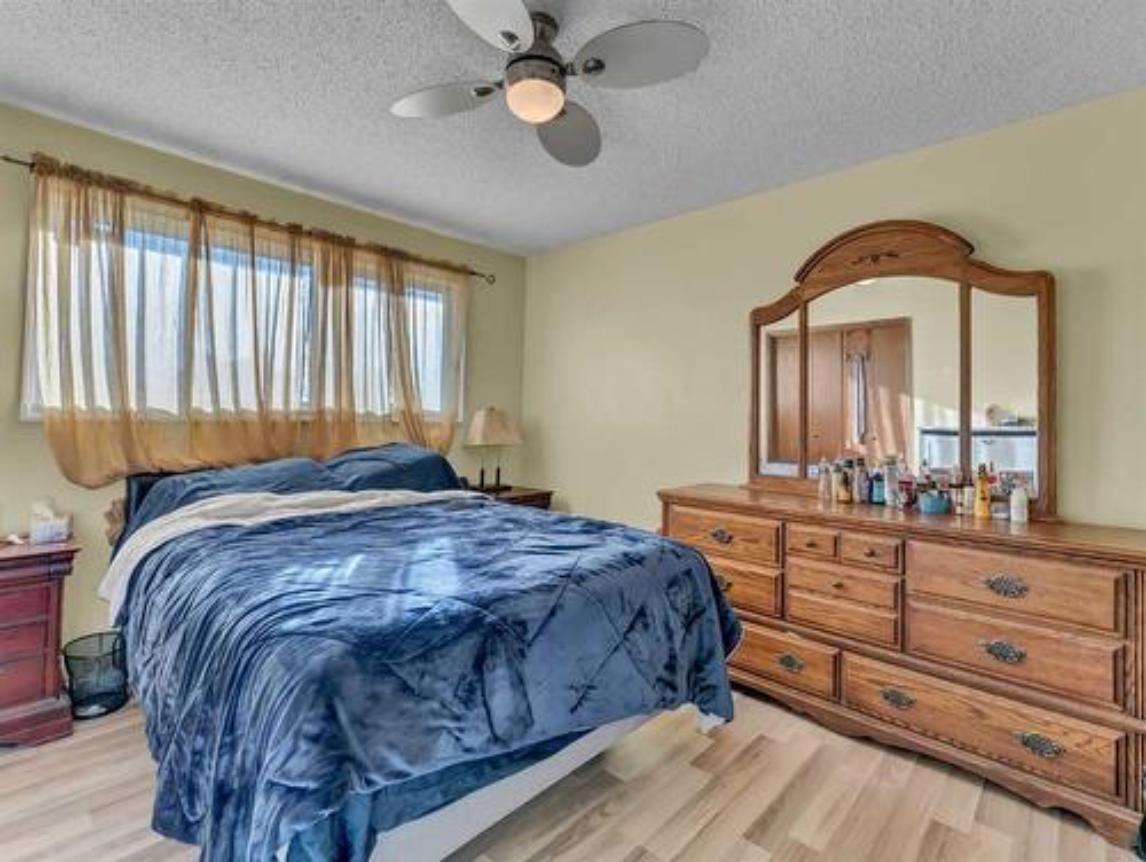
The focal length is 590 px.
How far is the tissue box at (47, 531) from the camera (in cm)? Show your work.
Edges: (29, 531), (71, 528)
Physical size ~ 17.4 cm
Apparent size = sqrt((71 - 29)**2 + (531 - 528)**2) = 42 px
Distance = focal length * physical size / apparent size = 590 * 17.4 / 42 = 244.4 cm
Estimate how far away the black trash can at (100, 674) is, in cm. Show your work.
Edges: (91, 633), (102, 716)
Physical size ~ 36.3 cm
Apparent size = sqrt((102 - 91)**2 + (716 - 633)**2) = 84 px
Distance = focal length * physical size / apparent size = 590 * 36.3 / 84 = 255.0 cm
